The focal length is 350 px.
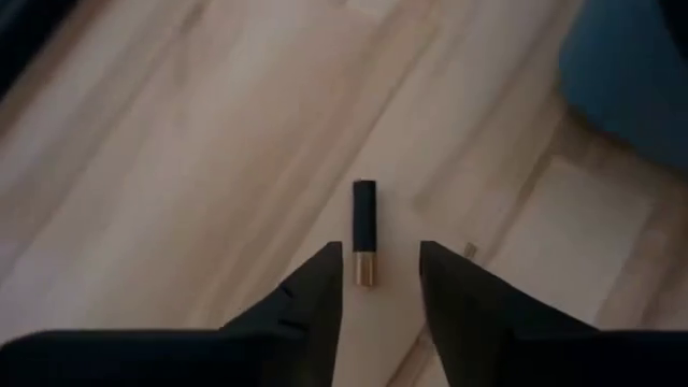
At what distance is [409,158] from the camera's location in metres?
0.152

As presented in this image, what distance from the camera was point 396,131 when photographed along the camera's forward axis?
0.509ft

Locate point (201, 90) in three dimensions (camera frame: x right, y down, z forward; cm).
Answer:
(-7.1, -5.2, 17.0)

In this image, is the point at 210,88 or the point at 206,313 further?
the point at 210,88

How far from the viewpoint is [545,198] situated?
14.2 cm

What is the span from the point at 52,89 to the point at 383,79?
0.172 m

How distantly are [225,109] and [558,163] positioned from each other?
0.151 meters

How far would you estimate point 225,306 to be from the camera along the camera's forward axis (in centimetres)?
14.8

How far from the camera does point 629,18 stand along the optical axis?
98mm

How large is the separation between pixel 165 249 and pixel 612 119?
0.191m

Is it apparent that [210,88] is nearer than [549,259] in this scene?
No

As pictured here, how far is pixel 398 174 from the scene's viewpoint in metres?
0.151

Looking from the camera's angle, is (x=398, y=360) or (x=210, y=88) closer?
(x=398, y=360)

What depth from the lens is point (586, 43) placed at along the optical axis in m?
0.121

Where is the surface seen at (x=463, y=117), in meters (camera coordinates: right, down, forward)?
(0.052, -0.035, 0.153)

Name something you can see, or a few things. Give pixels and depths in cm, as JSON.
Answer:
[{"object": "dark battery", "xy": [366, 219], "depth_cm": 14.3}]

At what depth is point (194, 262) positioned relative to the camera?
15.3 centimetres

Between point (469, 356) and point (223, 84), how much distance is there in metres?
0.157
